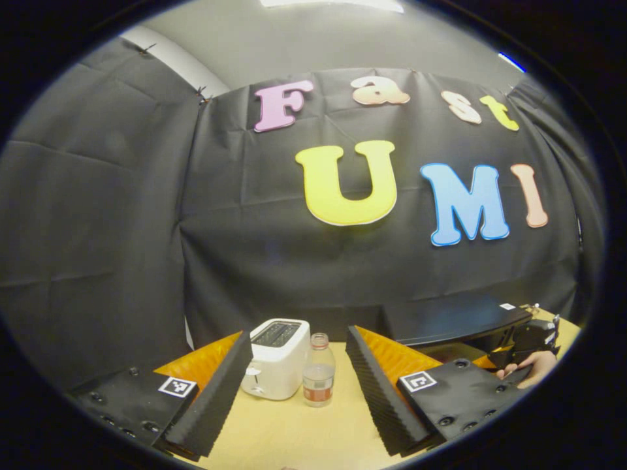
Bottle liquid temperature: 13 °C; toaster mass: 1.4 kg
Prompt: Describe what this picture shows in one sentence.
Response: A fisheye view shows two black and orange gripper jaws pointing toward items on a light wooden table, with colourful letters on a black cloth backdrop behind.

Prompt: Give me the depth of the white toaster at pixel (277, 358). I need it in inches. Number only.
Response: 13

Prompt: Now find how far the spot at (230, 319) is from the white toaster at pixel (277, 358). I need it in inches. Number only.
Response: 18

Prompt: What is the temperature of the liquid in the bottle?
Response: The liquid in the bottle is at 13 °C.

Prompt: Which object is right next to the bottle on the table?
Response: A white toaster is right next to the bottle.

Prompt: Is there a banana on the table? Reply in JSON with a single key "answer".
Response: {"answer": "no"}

